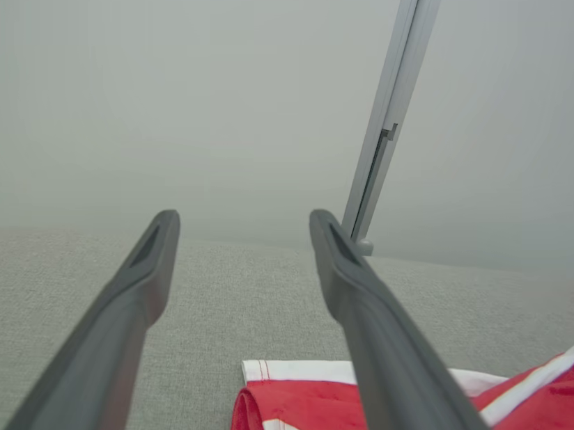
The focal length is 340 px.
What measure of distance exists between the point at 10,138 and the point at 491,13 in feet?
3.080

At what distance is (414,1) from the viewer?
0.594 m

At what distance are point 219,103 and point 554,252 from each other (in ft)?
2.811

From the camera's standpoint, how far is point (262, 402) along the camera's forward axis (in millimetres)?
212

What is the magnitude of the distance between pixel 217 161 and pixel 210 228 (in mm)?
159

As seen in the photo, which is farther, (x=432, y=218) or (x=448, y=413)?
(x=432, y=218)

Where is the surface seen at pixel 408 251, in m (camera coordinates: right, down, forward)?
(0.281, 0.083, 0.832)

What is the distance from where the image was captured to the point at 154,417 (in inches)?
8.85

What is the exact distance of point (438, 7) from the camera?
60.0cm

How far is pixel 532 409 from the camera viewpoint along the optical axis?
241mm

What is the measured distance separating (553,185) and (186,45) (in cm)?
82.3

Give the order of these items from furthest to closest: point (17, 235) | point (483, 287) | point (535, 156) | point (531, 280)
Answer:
point (535, 156) > point (531, 280) > point (483, 287) > point (17, 235)

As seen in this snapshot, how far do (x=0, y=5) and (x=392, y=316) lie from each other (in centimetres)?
78.4

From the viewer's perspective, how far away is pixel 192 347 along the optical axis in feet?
0.922

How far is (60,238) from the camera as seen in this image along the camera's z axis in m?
0.401

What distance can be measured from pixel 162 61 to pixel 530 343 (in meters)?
0.660

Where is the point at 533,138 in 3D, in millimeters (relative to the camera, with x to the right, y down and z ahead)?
(504, -159, 731)

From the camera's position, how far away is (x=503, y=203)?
2.612 ft

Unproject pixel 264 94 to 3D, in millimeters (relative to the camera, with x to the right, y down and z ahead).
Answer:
(-42, -229, 636)

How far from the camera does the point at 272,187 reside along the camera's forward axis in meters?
0.723

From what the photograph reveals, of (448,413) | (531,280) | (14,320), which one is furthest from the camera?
(531,280)

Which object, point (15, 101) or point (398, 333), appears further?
point (15, 101)

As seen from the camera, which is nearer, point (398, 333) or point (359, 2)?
point (398, 333)
